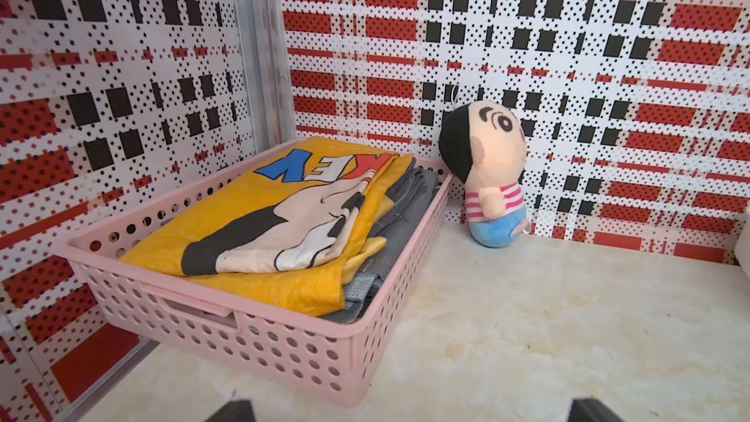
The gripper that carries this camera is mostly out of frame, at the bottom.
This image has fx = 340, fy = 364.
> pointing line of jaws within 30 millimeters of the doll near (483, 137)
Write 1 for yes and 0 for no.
0
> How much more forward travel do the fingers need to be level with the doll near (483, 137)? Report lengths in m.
0.315
